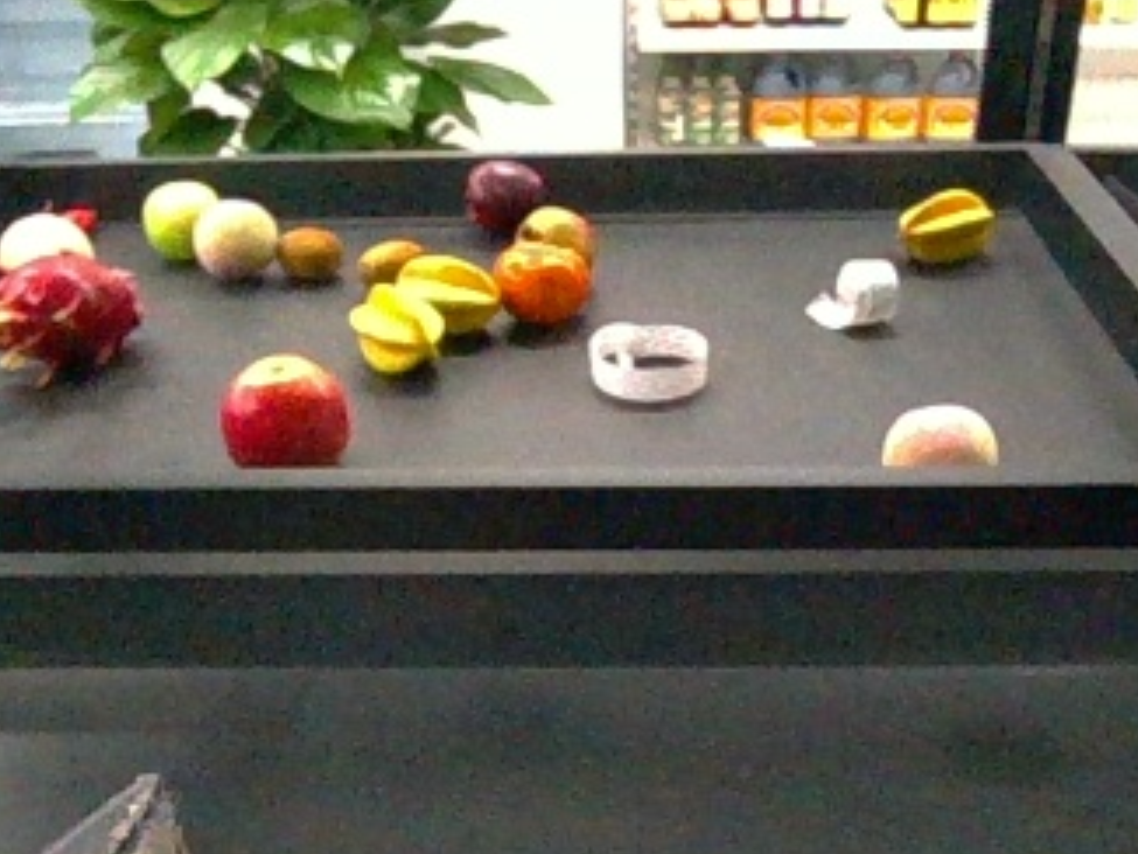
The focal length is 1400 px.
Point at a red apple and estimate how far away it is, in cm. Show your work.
Location: (281, 404)
Edges: (221, 412), (347, 407)
Span in the image = √((347 − 221)² + (412 − 407)²) = 126 px
Actual span ≈ 9.2 cm
Distance = focal length × actual span / span in the image = 1400 × 9.2 / 126 = 102.2 cm
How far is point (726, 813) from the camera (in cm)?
75.0
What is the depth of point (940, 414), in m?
1.02
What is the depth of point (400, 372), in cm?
120.9
